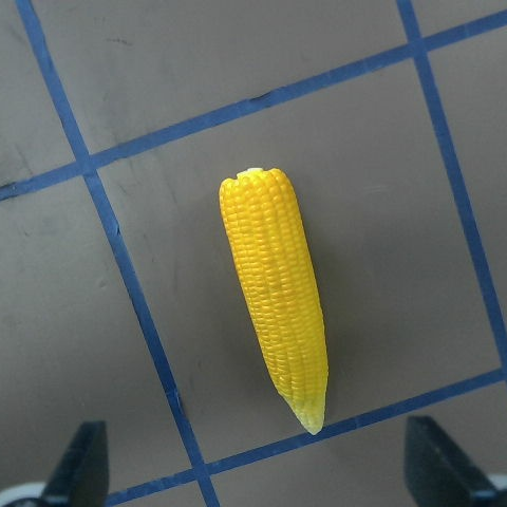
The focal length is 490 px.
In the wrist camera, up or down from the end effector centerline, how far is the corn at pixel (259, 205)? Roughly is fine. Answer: up 7 cm
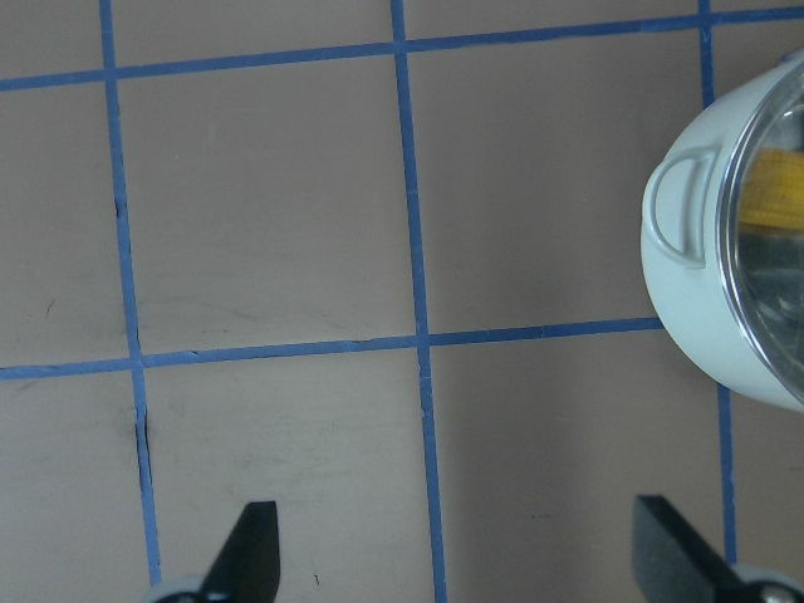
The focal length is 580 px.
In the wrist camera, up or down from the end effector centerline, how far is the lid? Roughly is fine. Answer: up 11 cm
